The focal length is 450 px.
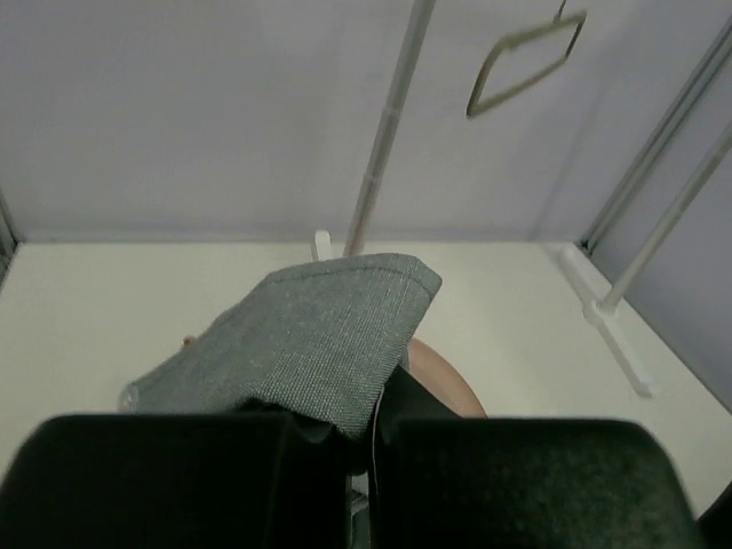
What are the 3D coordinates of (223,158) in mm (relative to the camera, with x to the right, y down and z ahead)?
(-231, -193, 713)

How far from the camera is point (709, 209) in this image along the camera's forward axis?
33.52 inches

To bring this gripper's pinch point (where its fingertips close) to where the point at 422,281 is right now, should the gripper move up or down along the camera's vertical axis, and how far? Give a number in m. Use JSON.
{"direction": "up", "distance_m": 0.019}

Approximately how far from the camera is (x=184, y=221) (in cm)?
77.2

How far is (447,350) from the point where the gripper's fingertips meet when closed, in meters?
0.592

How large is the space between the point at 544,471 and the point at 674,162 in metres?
1.107

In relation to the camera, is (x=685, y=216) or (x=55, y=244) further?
(x=685, y=216)

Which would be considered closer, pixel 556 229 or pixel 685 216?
pixel 685 216

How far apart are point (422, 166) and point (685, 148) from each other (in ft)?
1.788

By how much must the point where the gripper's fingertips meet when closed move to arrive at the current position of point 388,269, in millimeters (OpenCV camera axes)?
(7, -22, -41)

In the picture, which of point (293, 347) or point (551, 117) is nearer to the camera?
point (293, 347)

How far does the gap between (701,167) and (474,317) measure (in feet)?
1.346

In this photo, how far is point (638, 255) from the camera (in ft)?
2.506

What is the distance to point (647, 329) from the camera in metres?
0.879

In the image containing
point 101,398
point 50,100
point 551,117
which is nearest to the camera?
point 101,398

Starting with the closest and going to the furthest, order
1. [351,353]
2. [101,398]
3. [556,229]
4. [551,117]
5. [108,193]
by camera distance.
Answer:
[351,353]
[101,398]
[108,193]
[551,117]
[556,229]

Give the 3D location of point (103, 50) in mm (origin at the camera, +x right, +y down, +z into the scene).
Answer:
(-341, -295, 570)

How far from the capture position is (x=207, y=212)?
77.2 cm

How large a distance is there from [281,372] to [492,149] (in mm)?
847

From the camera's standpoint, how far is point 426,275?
110mm

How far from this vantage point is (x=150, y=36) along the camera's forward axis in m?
0.572

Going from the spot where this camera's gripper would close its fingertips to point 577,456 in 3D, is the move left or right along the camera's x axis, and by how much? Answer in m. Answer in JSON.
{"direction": "right", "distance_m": 0.017}

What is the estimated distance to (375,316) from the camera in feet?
0.319

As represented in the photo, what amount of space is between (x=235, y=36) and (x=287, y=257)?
358 millimetres

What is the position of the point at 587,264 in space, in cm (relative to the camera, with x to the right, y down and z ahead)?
(49.5, -3.1, 99.8)

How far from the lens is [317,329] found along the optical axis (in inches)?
3.81

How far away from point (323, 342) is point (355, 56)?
0.664 m
